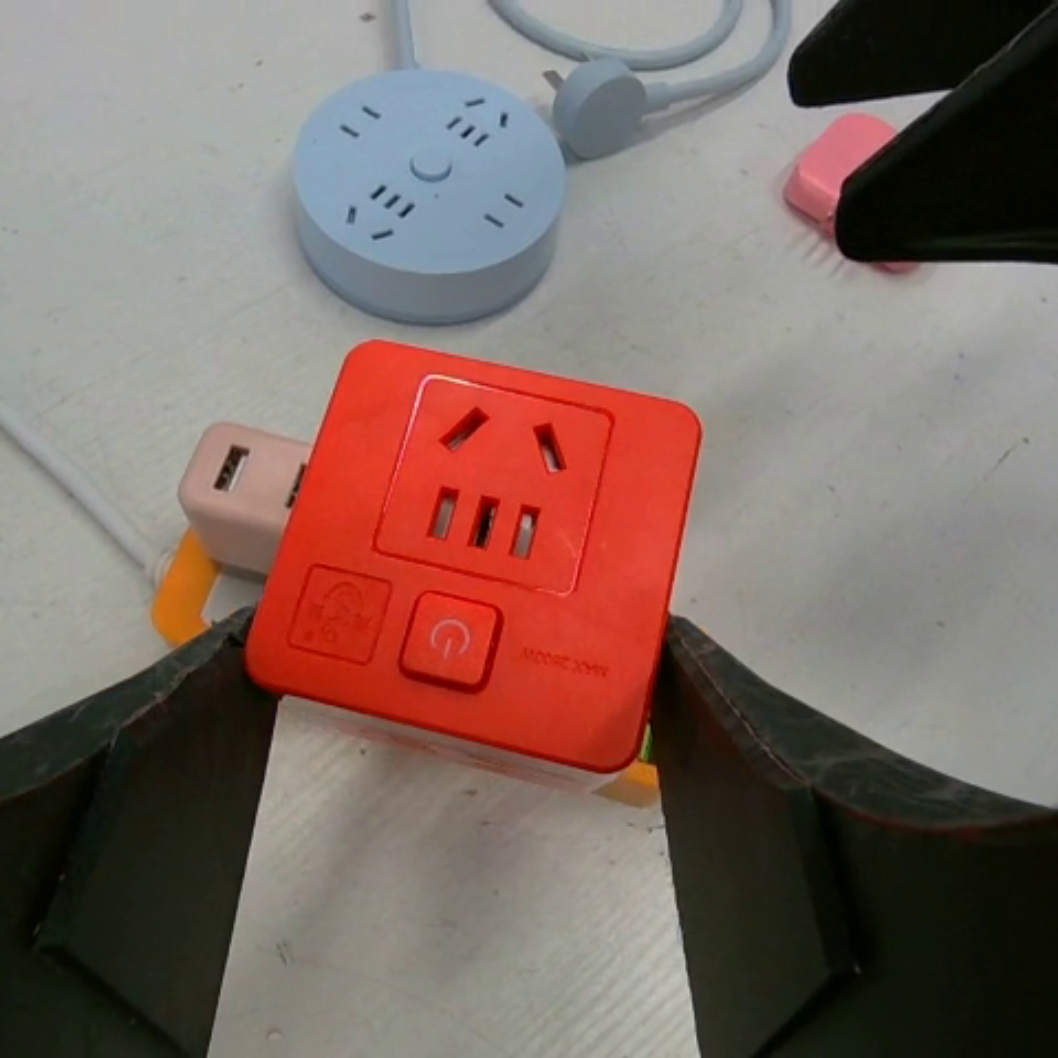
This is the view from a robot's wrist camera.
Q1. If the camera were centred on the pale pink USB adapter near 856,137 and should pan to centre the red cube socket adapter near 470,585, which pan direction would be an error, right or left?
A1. Right.

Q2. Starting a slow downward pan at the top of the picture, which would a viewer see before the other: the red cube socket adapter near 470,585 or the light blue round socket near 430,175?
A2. The light blue round socket.

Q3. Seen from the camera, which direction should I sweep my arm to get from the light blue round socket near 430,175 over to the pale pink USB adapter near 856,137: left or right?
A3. Right.

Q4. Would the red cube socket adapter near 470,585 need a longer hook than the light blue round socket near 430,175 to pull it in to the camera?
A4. No.

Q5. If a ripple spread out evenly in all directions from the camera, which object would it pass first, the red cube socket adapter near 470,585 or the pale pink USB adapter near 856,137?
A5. The red cube socket adapter.

